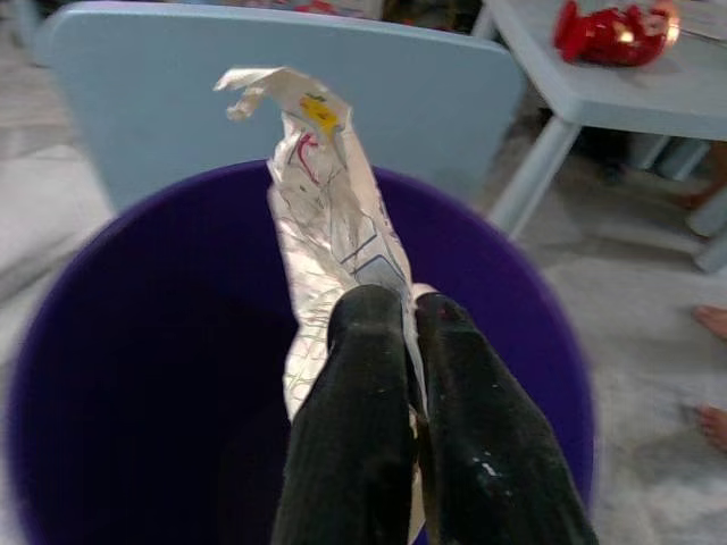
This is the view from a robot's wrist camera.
**Question:** What's the length of the vector from the paper at 325,193 to point 108,74?
**Answer:** 0.315 m

**Question:** Report the depth value at point 454,210.
**Answer:** 0.317 m

**Question:** Is the paper at 325,193 at a shallower depth than point 621,504?
**Answer:** yes

**Question:** How much farther away does point 433,99 sit than point 373,269?
**Answer:** 0.289 m

**Question:** Work out how far point 108,74 is from the camera's viewpoint.
**Answer:** 0.347 m

**Question:** How far away from the viewer does point 690,454 sit?
**Answer:** 0.884 m

**Question:** Depth estimate for point 19,291, please.
**Answer:** 0.898 m

